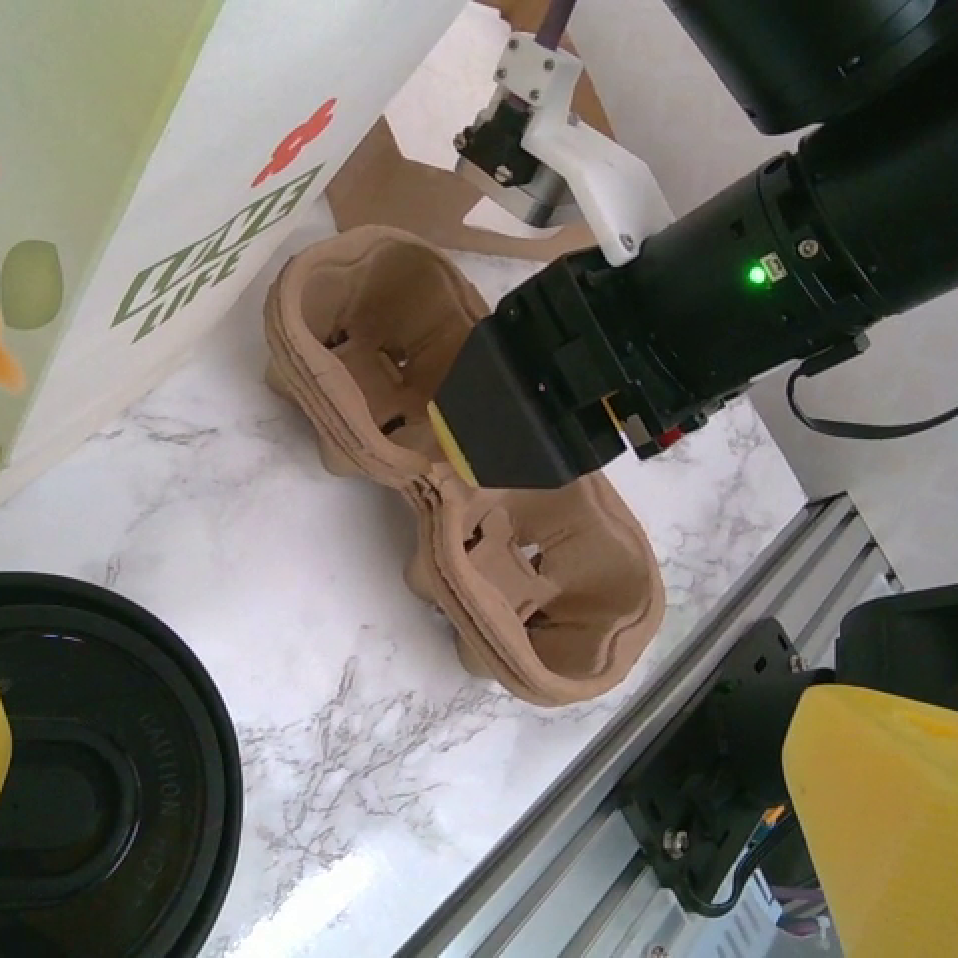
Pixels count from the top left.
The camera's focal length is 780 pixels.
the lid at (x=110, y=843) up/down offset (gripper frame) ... Down: 5.0 centimetres
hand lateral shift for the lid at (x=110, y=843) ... Left: 5.0 centimetres
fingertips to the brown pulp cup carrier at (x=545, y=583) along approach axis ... 22.8 centimetres
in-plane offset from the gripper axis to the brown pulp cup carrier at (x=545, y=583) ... Right: 6.8 centimetres, down: 15.3 centimetres
